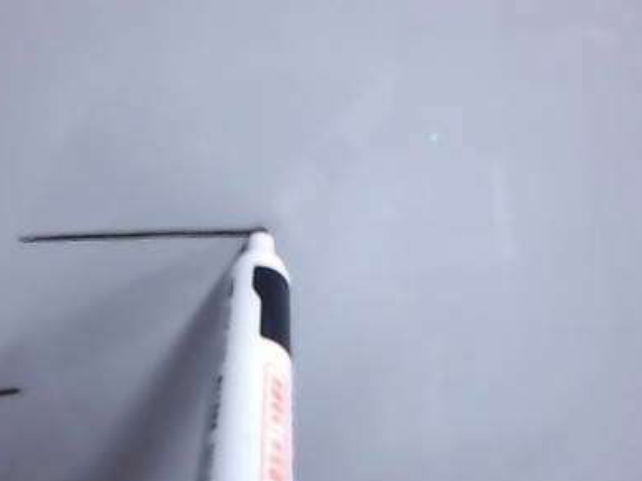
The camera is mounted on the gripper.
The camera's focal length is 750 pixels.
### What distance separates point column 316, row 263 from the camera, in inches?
7.8 in.

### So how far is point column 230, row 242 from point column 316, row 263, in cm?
That's roughly 2.3 cm.

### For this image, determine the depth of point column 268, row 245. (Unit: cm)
About 18.9 cm from the camera.

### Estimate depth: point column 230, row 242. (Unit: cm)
It's 19.8 cm away.

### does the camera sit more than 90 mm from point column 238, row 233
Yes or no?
Yes.

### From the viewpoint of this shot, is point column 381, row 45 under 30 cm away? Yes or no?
Yes.

